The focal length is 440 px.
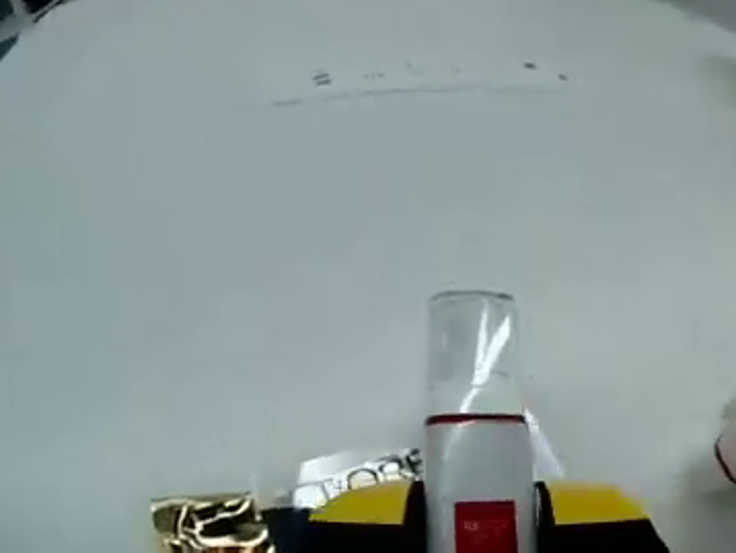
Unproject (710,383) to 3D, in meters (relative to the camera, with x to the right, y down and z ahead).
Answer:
(0.182, 0.058, 0.176)

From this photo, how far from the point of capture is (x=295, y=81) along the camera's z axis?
1.039ft

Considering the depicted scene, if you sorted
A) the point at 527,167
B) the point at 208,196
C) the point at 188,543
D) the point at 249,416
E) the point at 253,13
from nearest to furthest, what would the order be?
the point at 188,543, the point at 249,416, the point at 208,196, the point at 527,167, the point at 253,13

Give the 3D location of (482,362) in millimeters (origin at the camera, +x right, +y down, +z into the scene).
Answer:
(31, 24, 115)

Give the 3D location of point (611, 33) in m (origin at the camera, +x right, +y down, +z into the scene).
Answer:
(0.335, -0.369, 0.496)

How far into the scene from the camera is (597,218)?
0.800 ft

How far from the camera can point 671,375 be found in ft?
0.590

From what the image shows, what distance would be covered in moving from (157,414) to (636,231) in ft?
0.944

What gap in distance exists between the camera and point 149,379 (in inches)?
6.82

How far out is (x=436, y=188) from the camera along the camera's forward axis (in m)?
0.248

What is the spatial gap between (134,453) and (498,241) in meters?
0.207

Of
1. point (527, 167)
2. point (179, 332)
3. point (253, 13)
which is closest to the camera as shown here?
point (179, 332)

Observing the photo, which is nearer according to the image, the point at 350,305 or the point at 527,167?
the point at 350,305

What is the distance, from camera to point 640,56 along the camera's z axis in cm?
45.5

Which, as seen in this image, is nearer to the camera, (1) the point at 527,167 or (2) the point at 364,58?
(1) the point at 527,167

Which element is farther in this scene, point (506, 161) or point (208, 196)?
point (506, 161)

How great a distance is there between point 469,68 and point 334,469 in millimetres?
338

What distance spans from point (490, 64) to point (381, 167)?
0.636ft

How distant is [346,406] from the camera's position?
171mm

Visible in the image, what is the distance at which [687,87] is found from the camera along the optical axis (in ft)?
1.389

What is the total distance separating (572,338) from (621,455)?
0.205ft

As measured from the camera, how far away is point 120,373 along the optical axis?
6.83 inches

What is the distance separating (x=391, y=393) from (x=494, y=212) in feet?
0.405
